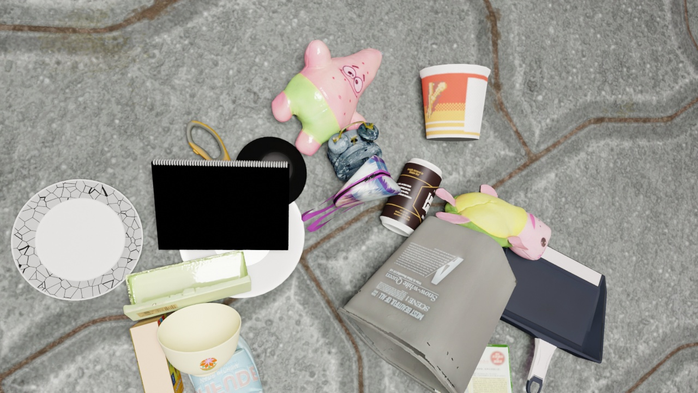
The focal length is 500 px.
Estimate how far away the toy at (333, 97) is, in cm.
86.8
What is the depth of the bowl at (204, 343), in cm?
74.0
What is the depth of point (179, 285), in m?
0.75
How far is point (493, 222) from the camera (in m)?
0.85
